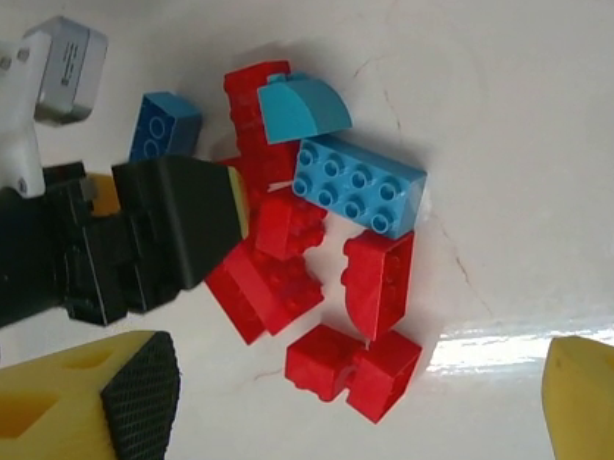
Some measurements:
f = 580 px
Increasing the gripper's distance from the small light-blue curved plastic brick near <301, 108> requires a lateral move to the right.
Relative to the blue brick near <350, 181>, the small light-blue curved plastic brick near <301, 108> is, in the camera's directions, 2 centimeters left, 4 centimeters up and 0 centimeters back.
